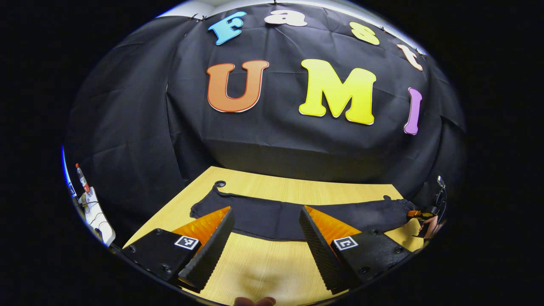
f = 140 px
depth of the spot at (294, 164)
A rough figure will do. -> 0.62 metres.
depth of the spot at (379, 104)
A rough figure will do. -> 0.42 metres.
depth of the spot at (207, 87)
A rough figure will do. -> 0.53 metres.
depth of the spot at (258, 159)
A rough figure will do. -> 0.63 metres.
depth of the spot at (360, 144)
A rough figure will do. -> 0.50 metres.
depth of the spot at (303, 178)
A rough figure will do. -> 0.65 metres.
